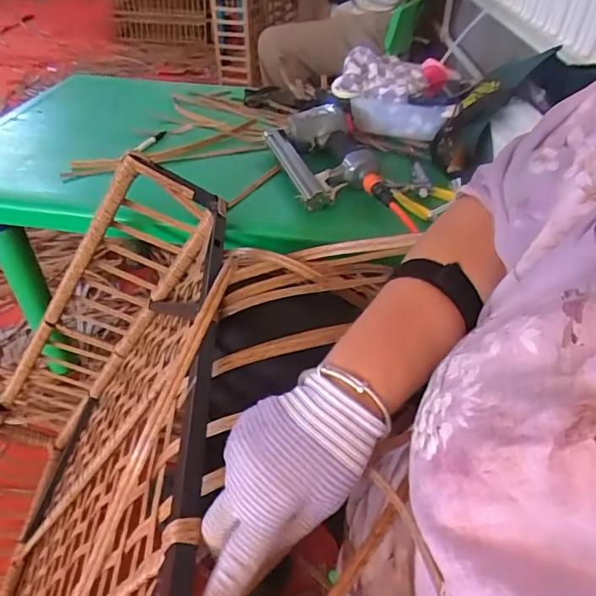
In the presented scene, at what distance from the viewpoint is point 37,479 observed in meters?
0.871

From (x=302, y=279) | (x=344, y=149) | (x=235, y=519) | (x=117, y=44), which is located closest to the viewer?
(x=235, y=519)

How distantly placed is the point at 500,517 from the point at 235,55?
1445 millimetres

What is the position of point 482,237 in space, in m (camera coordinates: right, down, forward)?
(0.150, -0.049, 0.387)

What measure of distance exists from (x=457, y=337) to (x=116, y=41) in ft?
7.804

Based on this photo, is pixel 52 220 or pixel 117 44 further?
pixel 117 44

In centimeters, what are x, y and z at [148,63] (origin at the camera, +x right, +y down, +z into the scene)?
(-65.7, -102.7, 209.4)

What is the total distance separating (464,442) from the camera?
0.715ft

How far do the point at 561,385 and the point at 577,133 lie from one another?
15.7 cm

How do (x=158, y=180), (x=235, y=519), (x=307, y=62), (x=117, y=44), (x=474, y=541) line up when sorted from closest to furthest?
(x=474, y=541)
(x=235, y=519)
(x=158, y=180)
(x=307, y=62)
(x=117, y=44)

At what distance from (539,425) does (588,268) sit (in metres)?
0.081

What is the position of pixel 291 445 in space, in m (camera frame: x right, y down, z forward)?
(-0.004, 0.089, 0.287)

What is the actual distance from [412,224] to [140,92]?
665mm

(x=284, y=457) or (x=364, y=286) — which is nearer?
(x=284, y=457)

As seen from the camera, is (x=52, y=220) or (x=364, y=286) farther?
(x=52, y=220)

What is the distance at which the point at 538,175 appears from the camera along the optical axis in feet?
0.967

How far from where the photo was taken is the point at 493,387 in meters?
0.225

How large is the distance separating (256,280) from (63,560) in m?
0.416

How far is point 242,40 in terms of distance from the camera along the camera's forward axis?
1.333 meters

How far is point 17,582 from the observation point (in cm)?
73.9

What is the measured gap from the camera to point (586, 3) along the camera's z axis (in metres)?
1.017

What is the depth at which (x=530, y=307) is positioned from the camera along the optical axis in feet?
0.785

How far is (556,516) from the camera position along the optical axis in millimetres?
175
